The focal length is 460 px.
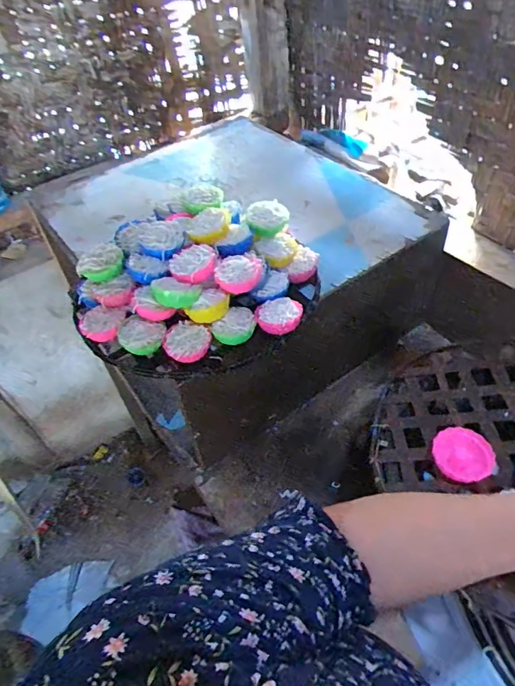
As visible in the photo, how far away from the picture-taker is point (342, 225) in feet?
2.566

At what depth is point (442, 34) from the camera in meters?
0.841

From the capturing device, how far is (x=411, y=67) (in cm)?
94.5

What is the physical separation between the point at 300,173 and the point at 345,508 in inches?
27.58

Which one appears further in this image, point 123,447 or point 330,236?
point 123,447

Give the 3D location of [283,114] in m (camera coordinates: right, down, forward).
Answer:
(0.074, -0.650, 1.302)

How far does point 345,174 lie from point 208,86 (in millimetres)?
579

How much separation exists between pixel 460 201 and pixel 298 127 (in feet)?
1.844

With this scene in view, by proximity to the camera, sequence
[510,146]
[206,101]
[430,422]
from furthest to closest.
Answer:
[206,101], [510,146], [430,422]

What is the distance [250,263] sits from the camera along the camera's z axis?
0.579 m

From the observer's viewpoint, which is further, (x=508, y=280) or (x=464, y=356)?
(x=508, y=280)

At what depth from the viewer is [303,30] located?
110.2 cm

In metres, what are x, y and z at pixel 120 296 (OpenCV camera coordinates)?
(-0.181, -0.062, 0.607)

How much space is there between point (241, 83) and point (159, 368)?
1.012m

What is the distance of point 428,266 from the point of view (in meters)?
0.725

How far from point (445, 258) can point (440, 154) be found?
1.774ft

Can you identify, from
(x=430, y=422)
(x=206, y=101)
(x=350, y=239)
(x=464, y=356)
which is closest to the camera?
(x=430, y=422)

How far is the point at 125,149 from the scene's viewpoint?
1.191 m

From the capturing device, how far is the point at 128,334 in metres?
0.592

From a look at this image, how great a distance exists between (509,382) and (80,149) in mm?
1141

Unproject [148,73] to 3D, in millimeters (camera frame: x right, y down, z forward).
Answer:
(-267, -661, 1122)

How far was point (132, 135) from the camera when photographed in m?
1.195

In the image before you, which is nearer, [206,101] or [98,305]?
[98,305]
